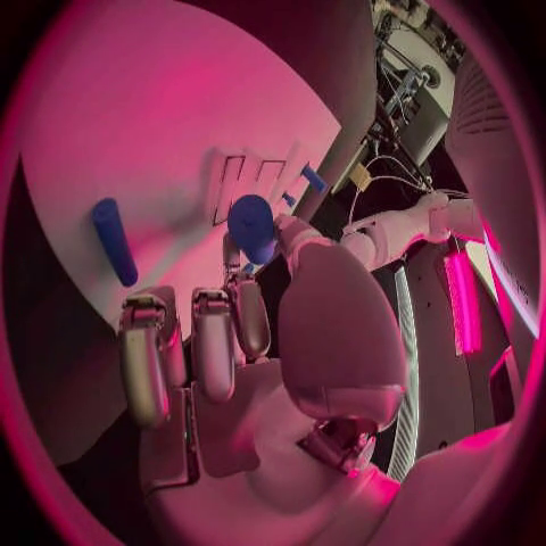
pixel (292, 156) depth beyond pixel (259, 147) (centimeters): 5
pixel (402, 297) depth beyond pixel (215, 113) (centimeters): 194
pixel (187, 329) depth beyond pixel (248, 113) (centimeters): 18
